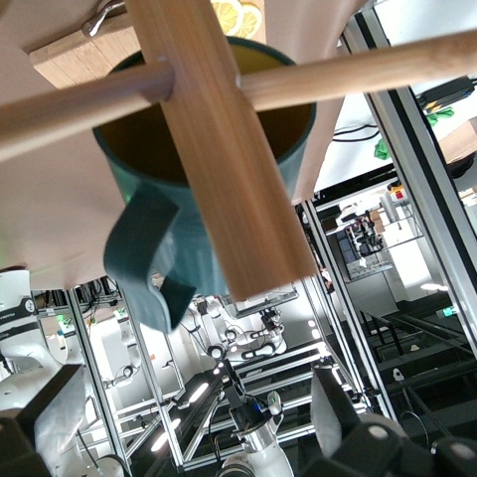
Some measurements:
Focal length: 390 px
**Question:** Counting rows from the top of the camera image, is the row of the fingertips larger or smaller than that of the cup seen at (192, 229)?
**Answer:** larger

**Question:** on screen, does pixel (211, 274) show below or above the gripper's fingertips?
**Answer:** above

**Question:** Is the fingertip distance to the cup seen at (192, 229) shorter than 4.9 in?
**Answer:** yes

